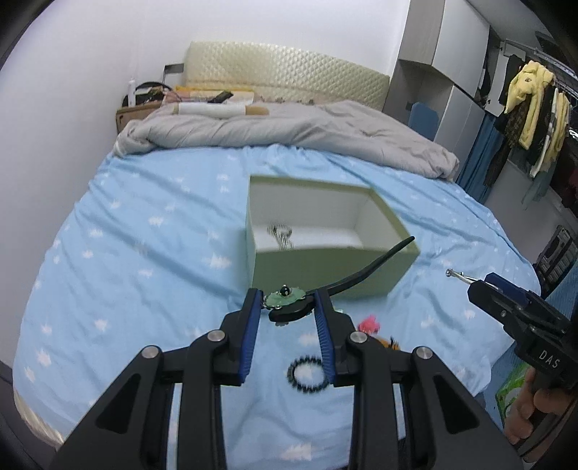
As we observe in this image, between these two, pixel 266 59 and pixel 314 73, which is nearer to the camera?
pixel 266 59

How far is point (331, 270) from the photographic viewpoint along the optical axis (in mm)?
274

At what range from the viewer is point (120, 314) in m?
0.235

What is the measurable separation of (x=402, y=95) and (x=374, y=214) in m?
2.061

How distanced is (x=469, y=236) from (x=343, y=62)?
1.678 metres

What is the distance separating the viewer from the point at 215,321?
0.265 metres

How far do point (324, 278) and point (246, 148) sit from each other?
22.38 inches

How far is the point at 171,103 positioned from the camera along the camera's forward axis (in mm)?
1007

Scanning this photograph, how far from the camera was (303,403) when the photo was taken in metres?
0.206

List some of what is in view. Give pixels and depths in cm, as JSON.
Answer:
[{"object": "grey duvet", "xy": [289, 130], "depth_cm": 72.9}, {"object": "blue star-print sheet", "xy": [144, 253], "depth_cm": 32.3}, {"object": "green box", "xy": [325, 263], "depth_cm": 26.4}]

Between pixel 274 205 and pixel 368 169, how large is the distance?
0.515m

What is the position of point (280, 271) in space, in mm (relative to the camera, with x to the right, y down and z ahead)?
(-7, 39, 257)

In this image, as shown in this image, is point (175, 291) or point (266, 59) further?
point (266, 59)

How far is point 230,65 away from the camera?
4.196 feet

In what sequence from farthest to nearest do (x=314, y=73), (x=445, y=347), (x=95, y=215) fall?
(x=314, y=73) → (x=95, y=215) → (x=445, y=347)

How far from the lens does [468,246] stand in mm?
524

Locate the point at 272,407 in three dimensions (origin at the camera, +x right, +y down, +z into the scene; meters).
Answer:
(-0.016, 0.192, 0.198)

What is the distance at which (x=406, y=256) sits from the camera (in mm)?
283
